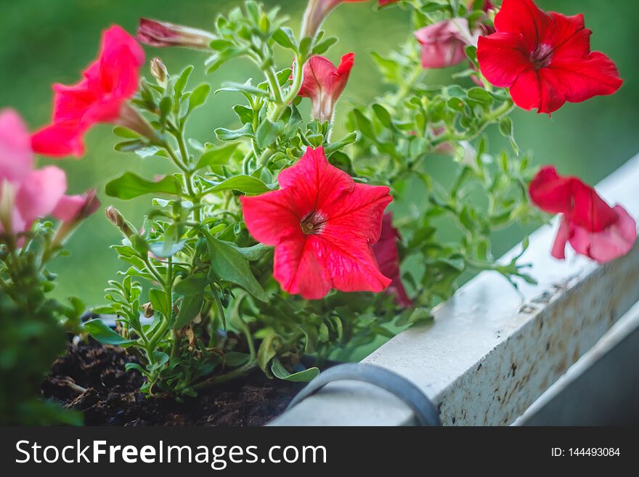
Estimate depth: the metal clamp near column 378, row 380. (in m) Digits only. 0.447
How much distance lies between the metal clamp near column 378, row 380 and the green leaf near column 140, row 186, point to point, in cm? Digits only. 13.2
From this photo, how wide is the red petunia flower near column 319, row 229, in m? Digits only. 0.066
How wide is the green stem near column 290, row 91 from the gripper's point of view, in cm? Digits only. 0.4
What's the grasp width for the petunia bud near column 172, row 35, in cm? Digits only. 1.0
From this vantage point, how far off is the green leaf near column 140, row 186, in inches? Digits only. 17.4
